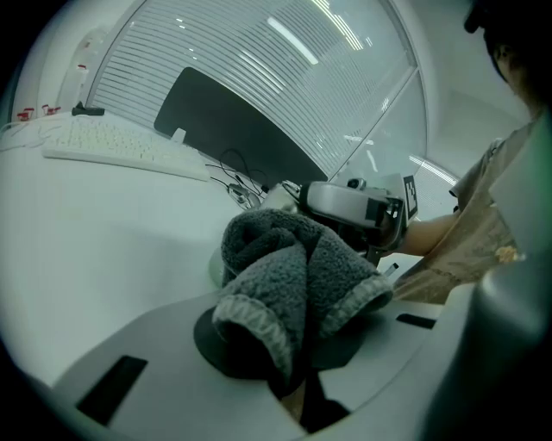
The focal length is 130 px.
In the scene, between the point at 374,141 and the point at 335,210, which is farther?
the point at 374,141

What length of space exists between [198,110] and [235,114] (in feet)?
0.42

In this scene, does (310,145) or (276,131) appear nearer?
(276,131)

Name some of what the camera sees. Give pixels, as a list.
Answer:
- dark grey fleece cloth (292,276)

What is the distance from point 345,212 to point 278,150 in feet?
1.66

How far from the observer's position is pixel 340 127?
1.863ft

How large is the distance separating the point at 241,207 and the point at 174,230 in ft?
0.62

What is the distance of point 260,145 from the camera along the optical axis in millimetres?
479

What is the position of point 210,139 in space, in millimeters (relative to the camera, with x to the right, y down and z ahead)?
(-236, -285, 399)

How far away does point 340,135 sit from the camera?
1.964ft

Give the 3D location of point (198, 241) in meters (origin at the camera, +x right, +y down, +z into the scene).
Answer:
(-0.110, 0.033, 0.169)

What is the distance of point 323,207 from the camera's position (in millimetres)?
94

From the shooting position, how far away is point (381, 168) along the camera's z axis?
33.56 inches

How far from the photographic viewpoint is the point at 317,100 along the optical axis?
0.45 m

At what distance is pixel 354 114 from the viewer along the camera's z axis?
0.54 metres

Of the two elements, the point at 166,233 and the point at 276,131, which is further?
the point at 276,131

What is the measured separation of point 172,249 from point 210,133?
17.19 inches

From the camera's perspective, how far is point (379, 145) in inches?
27.43
